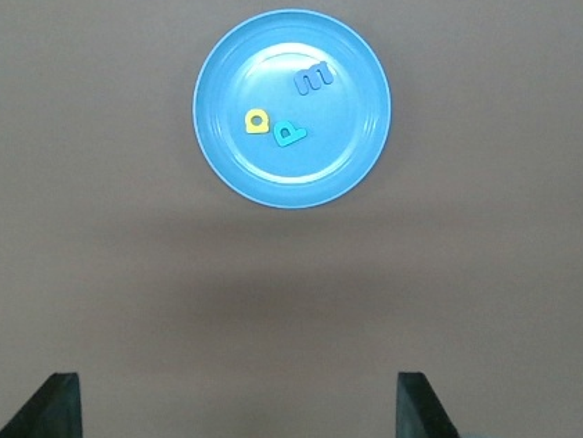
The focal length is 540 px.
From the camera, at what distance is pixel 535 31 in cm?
53.8

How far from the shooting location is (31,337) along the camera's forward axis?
0.60 metres

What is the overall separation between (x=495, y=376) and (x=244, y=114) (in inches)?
15.83

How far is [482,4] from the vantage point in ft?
1.74

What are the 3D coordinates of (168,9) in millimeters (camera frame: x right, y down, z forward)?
(-125, -213, 526)

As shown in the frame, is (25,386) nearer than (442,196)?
No

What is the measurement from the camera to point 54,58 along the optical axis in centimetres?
53.5

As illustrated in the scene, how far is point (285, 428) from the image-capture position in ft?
2.06

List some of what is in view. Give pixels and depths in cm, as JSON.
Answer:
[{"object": "blue plate", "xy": [243, 155], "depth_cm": 55.5}]

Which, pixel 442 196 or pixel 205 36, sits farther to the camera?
pixel 442 196

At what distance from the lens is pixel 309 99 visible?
54.5 cm

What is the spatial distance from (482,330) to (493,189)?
0.16 meters

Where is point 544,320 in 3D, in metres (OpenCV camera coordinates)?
(0.279, 0.111, 0.606)

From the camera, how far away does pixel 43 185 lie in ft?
1.85

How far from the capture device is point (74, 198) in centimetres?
56.7

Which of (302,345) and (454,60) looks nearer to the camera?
(454,60)

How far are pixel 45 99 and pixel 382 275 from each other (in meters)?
0.41

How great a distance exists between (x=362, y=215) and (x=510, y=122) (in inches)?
7.13
